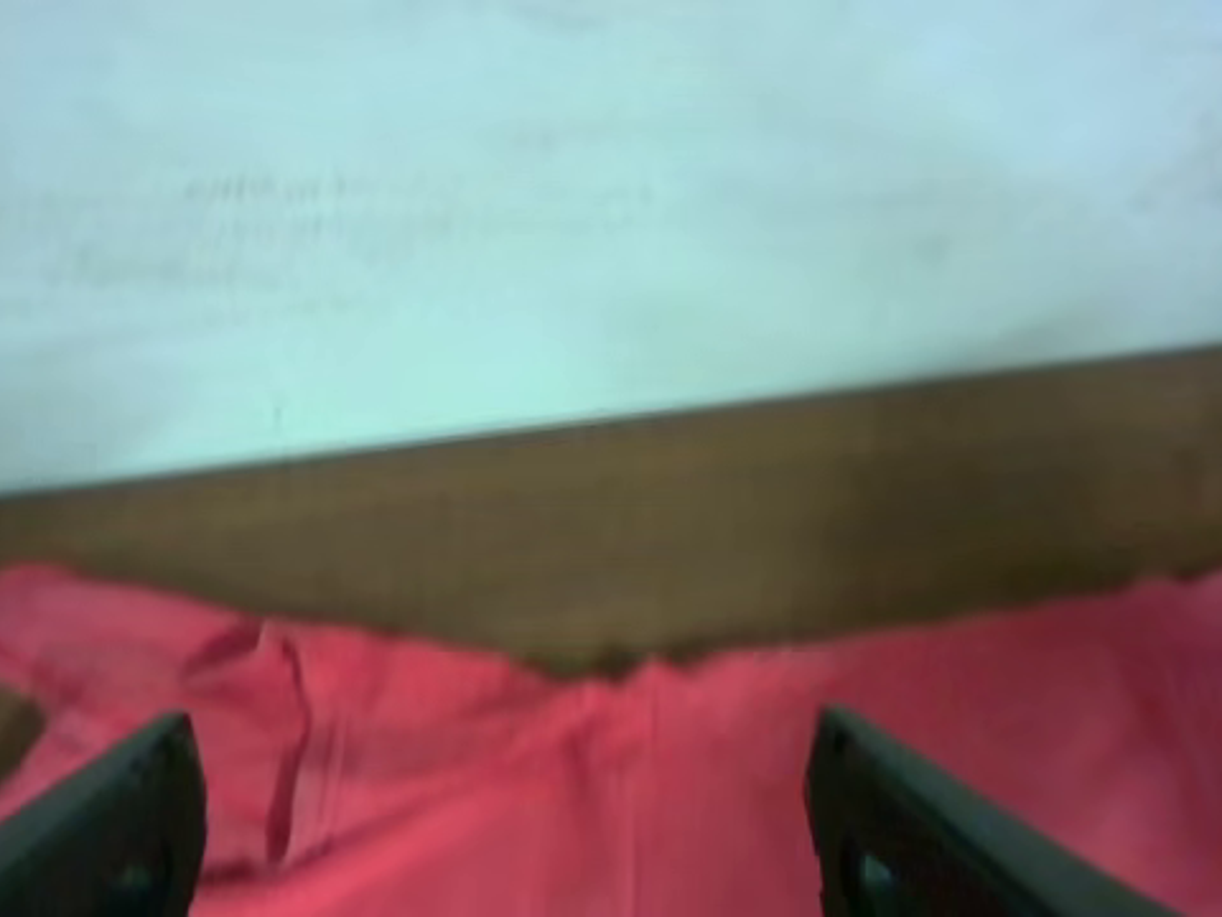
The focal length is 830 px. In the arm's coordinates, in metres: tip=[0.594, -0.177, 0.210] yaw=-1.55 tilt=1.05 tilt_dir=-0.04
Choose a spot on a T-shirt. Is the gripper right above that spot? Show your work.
T-shirt: at (439, 780)
Spot straight below the gripper: below the image
Gap right in the image ~ -0.001 m
Gap up in the image ~ 0.043 m
Image right, in the arm's axes = (cos(yaw), sin(yaw)) = (cos(-1.55), sin(-1.55)) = (0.021, -1.000)
Image up, in the arm's axes = (-sin(yaw), cos(yaw)) = (1.000, 0.021)
Move = gap right * image right + gap up * image up = -0.001 * (0.021, -1.000) + 0.043 * (1.000, 0.021) = (0.043, 0.002) m
Target = tip + move = (0.594, -0.177) + (0.043, 0.002) = (0.637, -0.175) m
Distance to move = sqrt(0.043**2 + 0.002**2) = 0.043 m
Lined up (within 0.02 m)? 0.043 >= 0.02, so no
